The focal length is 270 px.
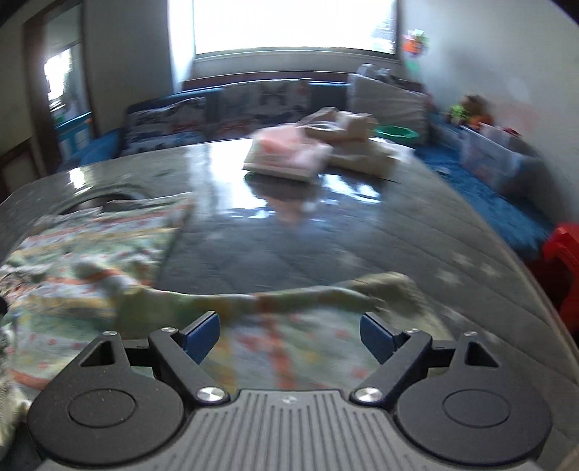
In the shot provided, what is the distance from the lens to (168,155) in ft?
1.758

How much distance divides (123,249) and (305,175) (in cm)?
26.4

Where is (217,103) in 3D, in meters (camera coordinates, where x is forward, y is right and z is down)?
(1.633, -0.506, -1.033)

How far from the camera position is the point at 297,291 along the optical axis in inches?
8.42

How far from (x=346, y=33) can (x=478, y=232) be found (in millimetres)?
2849

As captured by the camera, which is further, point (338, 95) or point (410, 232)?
point (338, 95)

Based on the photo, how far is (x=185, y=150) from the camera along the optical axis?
1.824ft

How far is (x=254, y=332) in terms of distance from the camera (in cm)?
18.9

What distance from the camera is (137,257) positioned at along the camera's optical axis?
0.250m

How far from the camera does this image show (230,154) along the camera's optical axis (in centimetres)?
50.8

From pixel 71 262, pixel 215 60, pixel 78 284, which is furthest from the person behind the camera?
pixel 215 60

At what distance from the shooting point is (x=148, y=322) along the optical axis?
187 mm

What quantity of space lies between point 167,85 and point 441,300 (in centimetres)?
223.2

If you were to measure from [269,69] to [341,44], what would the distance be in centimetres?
82.9

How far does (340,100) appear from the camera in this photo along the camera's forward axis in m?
1.729

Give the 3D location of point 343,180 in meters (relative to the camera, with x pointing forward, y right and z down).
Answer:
(0.396, 0.082, -0.107)

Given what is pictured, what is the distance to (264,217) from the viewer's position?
0.316 metres

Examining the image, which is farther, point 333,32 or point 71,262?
point 333,32

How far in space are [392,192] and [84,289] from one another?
1.349 ft

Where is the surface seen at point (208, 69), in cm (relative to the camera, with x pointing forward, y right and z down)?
(205.2, -77.4, -172.0)

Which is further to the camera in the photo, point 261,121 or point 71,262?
point 261,121

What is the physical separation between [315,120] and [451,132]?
142.8 cm

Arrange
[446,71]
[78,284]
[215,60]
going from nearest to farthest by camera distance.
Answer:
[78,284]
[446,71]
[215,60]
